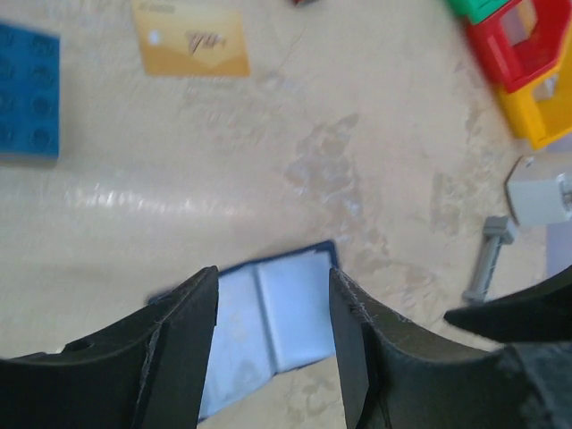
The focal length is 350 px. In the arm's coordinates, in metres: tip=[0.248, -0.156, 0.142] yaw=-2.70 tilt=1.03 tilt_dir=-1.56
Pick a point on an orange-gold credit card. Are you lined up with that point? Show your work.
Orange-gold credit card: at (185, 39)
Going straight down, the gripper lands at: (177, 258)
Offset right in the image: about -0.001 m
Offset up in the image: about 0.162 m
Image right, in the arm's axes = (cos(yaw), sin(yaw)) = (cos(-2.70), sin(-2.70)) = (-0.904, -0.427)
Image up, in the arm's axes = (-sin(yaw), cos(yaw)) = (0.427, -0.904)
Move = offset right * image right + offset up * image up = -0.001 * (-0.904, -0.427) + 0.162 * (0.427, -0.904) = (0.070, -0.146) m
Goal = tip + move = (0.248, -0.156) + (0.070, -0.146) = (0.318, -0.302) m
Distance to move = sqrt(0.070^2 + (-0.146)^2) = 0.162 m
Lined up (within 0.02 m)? 0.162 >= 0.02, so no
